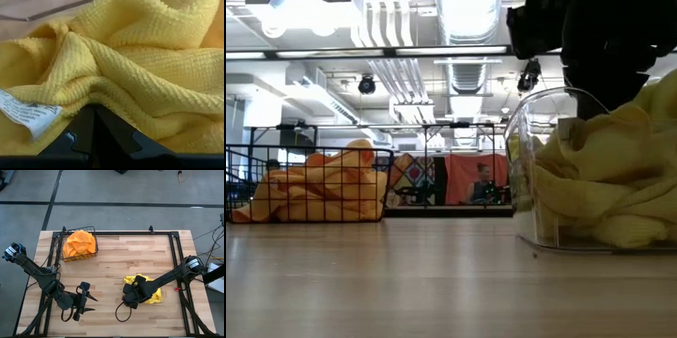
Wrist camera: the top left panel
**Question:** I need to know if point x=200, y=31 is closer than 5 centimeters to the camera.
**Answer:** Nope

